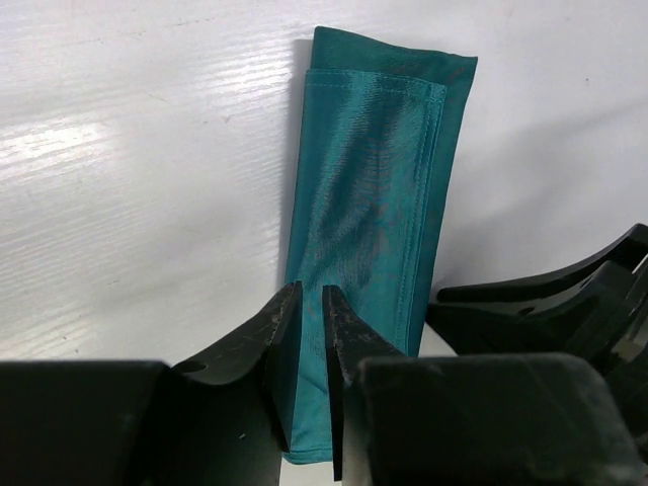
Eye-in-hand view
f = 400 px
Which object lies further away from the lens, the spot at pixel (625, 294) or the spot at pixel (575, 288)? The spot at pixel (575, 288) is deeper.
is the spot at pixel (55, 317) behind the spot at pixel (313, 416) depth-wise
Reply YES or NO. NO
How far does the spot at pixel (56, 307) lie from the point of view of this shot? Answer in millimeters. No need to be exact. Roughly 182mm.
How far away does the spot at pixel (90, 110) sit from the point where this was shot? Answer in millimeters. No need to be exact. I'd estimate 169mm.
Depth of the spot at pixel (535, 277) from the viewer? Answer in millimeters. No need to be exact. It's roughly 226mm from the lens.
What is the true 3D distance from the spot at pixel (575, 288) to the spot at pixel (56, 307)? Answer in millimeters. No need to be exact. About 244mm apart.
